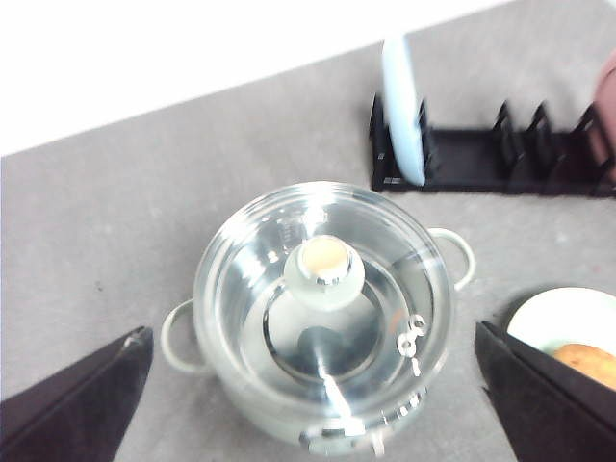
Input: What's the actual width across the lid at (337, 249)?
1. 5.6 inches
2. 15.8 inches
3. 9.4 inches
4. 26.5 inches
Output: 3
